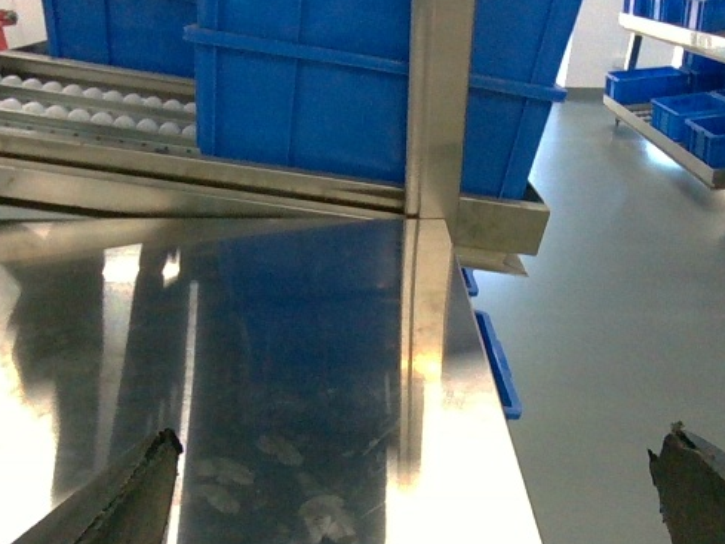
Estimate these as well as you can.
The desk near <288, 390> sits 44.4 cm from the camera.
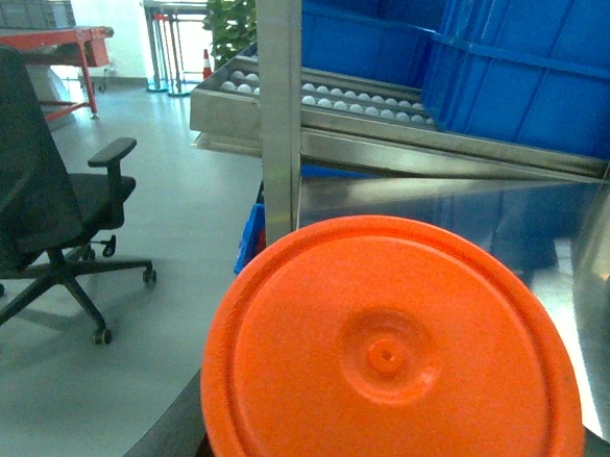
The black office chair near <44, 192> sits 125.0 cm from the camera.
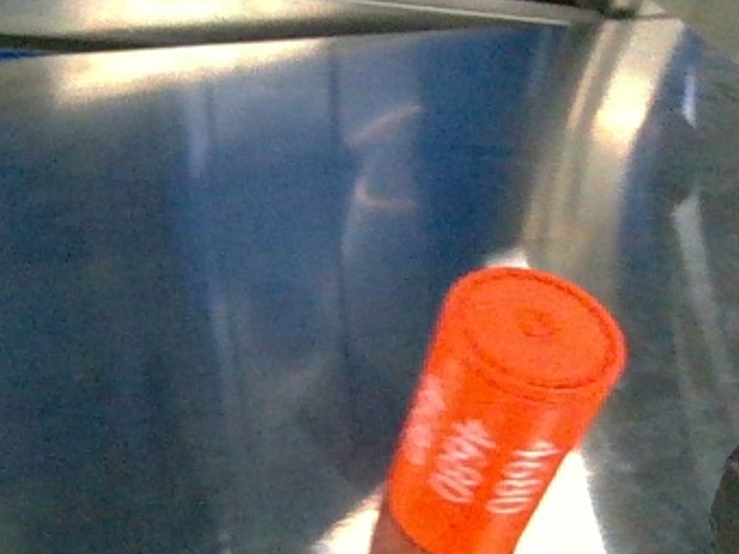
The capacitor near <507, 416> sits 22.9 cm from the camera.
